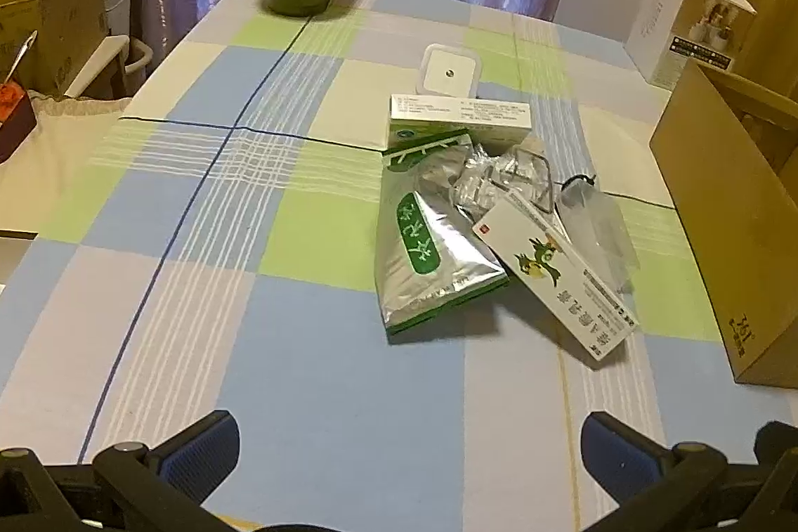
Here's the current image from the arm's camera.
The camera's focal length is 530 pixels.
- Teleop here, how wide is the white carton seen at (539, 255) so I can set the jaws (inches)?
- Around 1.5 in, I'd say.
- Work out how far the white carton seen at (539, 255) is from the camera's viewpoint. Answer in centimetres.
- Looks like 33.5 cm.
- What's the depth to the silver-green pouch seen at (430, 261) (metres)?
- 0.340 m.
